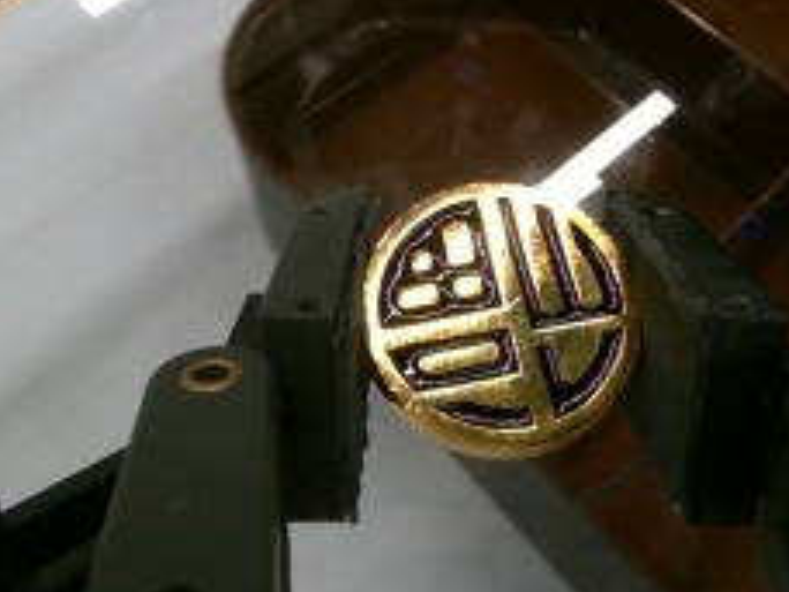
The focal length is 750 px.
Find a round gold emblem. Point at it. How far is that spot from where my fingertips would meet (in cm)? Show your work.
Where the fingertips would meet: at (486, 261), depth ≈ 11.4 cm
Round gold emblem: at (500, 316), depth ≈ 8.9 cm
Ahead = object depth − fingertip depth = 8.9 − 11.4 = -2.5 cm
Right of the fingertips ≈ 0.0 cm
Down from the fingertips ≈ 0.5 cm
Total distance = √(ahead² + right² + down²) = √((-2.5)² + 0.0² + 0.5²) = 2.5 cm
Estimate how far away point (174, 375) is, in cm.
7.0
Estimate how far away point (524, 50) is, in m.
0.267
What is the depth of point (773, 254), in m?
0.231
